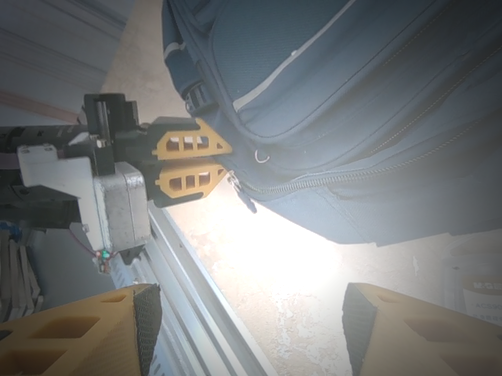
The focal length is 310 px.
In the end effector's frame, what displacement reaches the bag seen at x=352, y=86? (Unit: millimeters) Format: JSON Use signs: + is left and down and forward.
{"left_mm": -54, "down_mm": -46, "forward_mm": 104}

